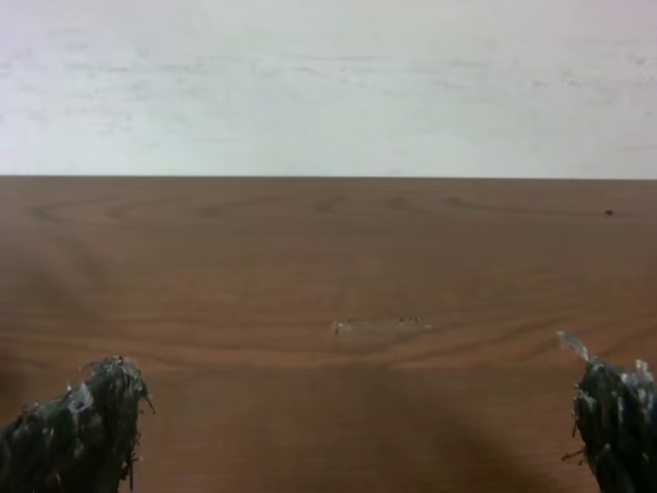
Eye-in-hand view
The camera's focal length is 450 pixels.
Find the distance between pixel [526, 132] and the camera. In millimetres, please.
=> 589
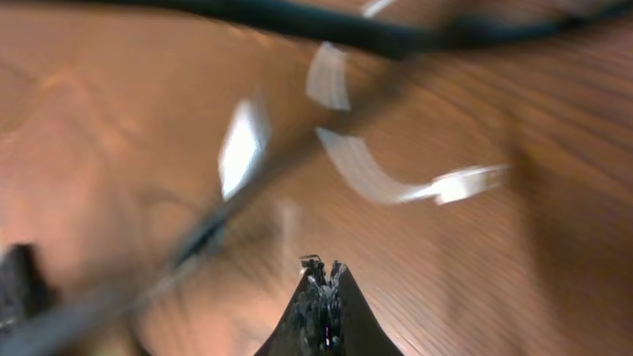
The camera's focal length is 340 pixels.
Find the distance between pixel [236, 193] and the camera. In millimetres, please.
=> 318
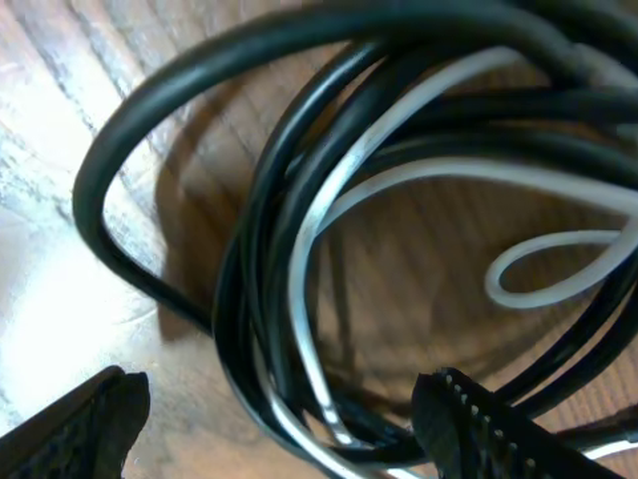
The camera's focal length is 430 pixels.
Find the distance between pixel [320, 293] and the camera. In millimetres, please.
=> 108
